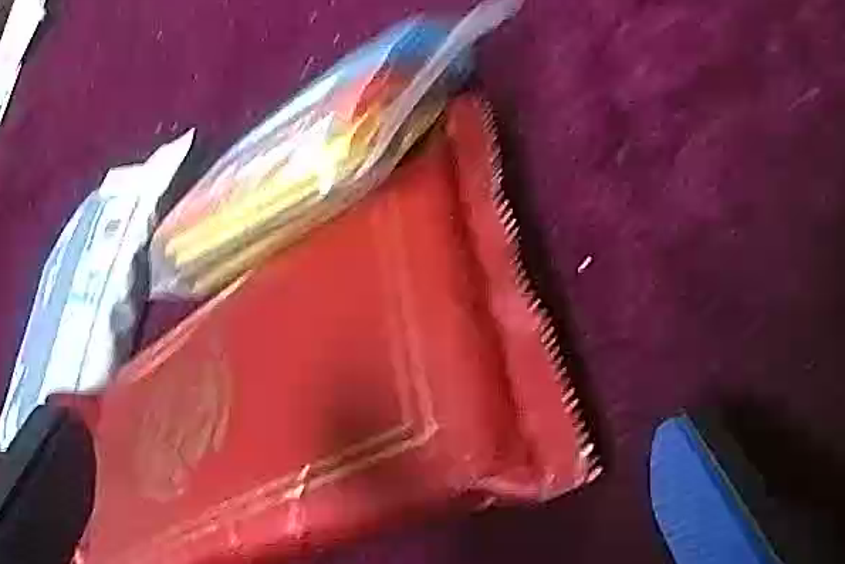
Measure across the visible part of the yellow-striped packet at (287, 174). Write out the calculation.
Real span ~ 11.3 cm
Edges: (152, 276), (520, 0)
Apparent span = sqrt((520 - 152)**2 + (276 - 0)**2) = 460 px
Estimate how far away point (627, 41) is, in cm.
16.3
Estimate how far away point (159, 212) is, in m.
0.282
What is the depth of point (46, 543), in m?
0.091
